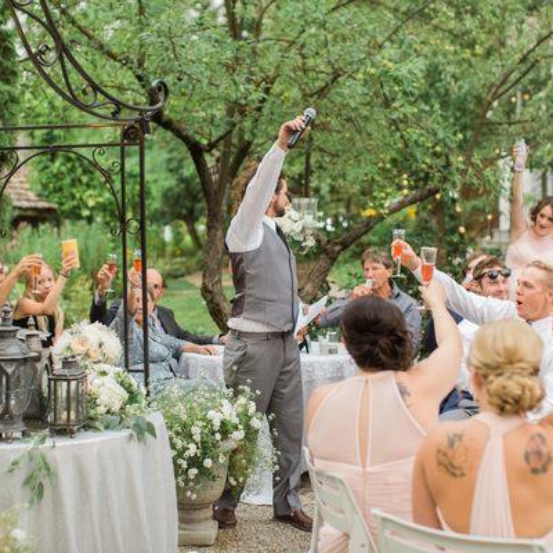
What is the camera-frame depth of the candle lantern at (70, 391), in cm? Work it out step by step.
Edges: (70, 356), (69, 435)
Real span across the line of sight ≈ 29.2 cm
Apparent span = √((70 − 69)² + (435 − 356)²) = 79 px
Focal length ≈ 1220 px
Depth = focal length × real span ÷ apparent span = 1220 × 29.2 ÷ 79 = 450.9 cm
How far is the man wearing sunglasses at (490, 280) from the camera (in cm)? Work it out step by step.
Edges: (465, 284), (509, 284)
Real span across the line of sight ≈ 24.2 cm
Apparent span = 509 − 465 = 44 px
Depth = focal length × real span ÷ apparent span = 1220 × 24.2 ÷ 44 = 671.0 cm
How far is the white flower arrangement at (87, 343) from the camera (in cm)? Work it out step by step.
Edges: (52, 347), (122, 351)
Real span across the line of sight ≈ 28.5 cm
Apparent span = √((122 − 52)² + (351 − 347)²) = 70 px
Depth = focal length × real span ÷ apparent span = 1220 × 28.5 ÷ 70 = 496.7 cm
